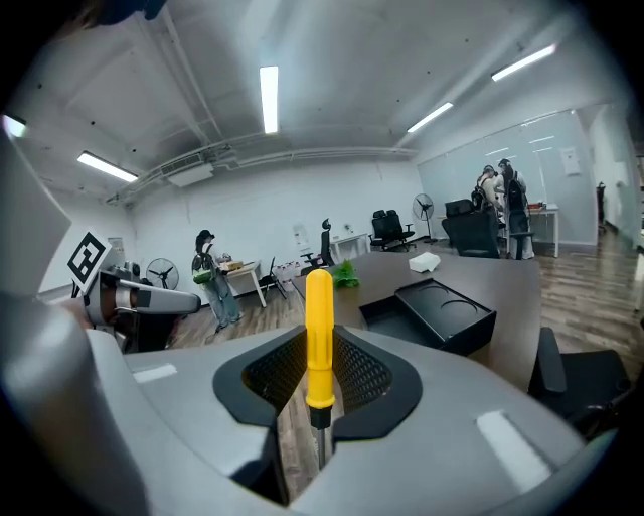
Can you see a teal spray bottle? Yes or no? No
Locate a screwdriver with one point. 318,337
